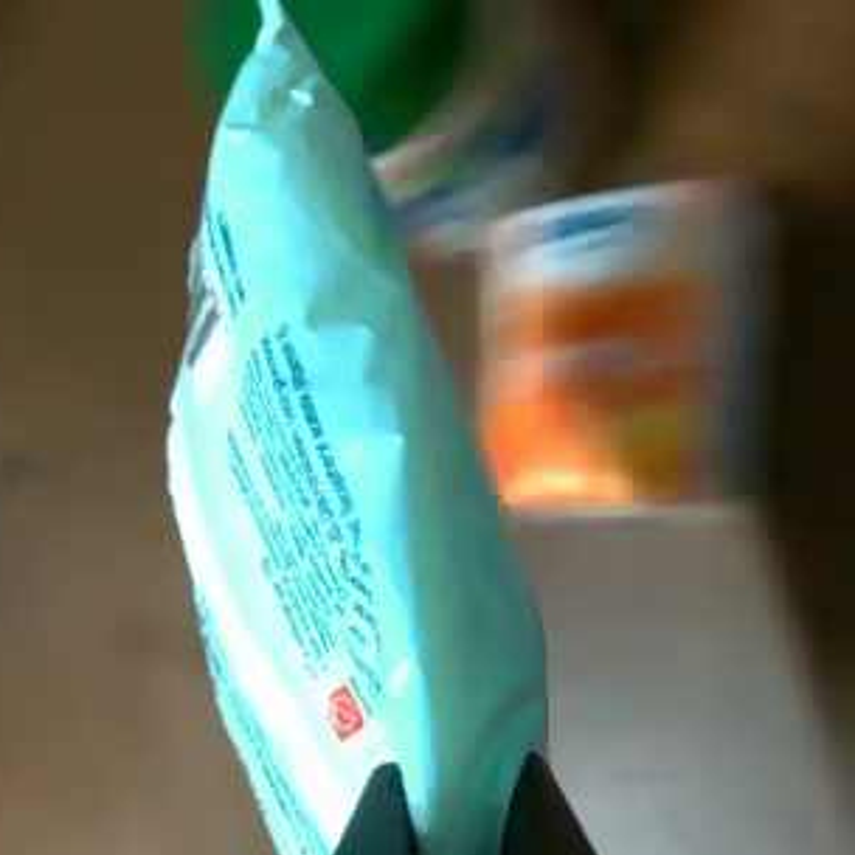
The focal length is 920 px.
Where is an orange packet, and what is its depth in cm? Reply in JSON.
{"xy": [617, 279], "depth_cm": 19.7}
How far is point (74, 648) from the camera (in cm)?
33.6
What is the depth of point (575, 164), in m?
0.239
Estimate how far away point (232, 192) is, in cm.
10.4
